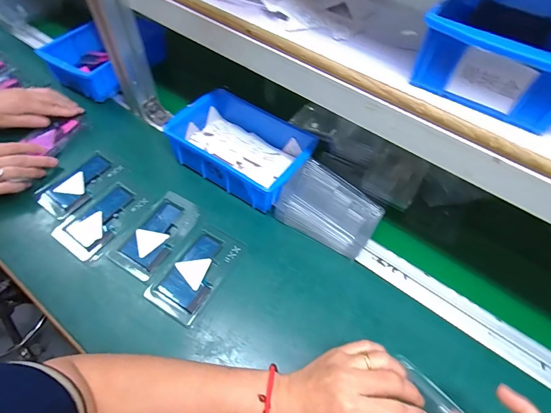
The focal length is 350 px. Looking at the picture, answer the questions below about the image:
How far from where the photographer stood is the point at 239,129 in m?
0.58

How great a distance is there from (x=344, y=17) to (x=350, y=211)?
0.769ft

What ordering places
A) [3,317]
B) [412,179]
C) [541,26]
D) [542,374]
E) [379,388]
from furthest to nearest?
1. [3,317]
2. [412,179]
3. [542,374]
4. [541,26]
5. [379,388]

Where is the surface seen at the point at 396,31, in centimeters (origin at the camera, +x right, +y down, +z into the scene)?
(12.8, -18.7, 36.9)

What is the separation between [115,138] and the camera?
2.024ft

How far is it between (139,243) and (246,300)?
0.546 ft

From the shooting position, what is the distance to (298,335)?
16.07 inches

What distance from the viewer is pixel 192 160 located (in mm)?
514

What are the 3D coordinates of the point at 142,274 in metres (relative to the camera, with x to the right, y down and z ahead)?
(-0.171, 0.088, 0.440)

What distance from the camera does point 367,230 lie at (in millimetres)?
464

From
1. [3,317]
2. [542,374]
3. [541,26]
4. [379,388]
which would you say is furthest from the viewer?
[3,317]

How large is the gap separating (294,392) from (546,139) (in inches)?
12.54

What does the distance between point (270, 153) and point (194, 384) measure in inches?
13.58

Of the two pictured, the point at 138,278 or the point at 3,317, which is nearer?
the point at 138,278

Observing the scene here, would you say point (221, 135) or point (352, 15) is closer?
point (352, 15)

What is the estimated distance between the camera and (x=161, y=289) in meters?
0.43

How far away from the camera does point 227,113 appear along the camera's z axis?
0.59m

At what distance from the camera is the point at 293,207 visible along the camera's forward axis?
469 millimetres

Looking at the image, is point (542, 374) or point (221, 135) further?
point (221, 135)

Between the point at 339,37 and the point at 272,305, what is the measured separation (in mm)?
315

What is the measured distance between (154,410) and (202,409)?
0.147 ft

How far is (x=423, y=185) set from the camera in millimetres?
511

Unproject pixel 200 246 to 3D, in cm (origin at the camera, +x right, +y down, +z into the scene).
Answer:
(-10.3, 5.5, 46.9)
